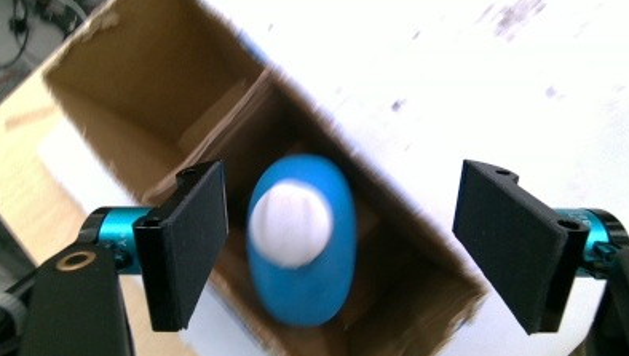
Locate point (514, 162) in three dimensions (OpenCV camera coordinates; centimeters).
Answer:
(18.5, -1.5, 32.0)

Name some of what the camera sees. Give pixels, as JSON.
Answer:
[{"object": "white cap", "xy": [304, 238]}]

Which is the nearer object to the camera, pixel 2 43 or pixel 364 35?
pixel 364 35

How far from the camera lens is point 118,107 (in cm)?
25.8

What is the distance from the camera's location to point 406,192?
1.067 feet

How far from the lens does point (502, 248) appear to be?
0.087 metres

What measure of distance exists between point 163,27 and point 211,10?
54 millimetres

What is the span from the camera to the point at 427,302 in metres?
0.233

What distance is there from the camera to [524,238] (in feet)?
0.257

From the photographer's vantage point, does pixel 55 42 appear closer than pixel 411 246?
No

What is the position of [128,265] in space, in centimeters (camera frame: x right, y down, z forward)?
(-4.1, 2.0, 7.6)

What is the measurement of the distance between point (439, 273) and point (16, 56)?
1.466 metres

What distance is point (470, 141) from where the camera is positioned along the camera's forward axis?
12.83 inches

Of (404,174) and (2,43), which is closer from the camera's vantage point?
(404,174)

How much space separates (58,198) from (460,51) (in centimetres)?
45.3

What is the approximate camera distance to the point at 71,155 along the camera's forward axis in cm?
37.0

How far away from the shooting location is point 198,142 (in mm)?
349

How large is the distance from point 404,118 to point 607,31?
0.209 metres
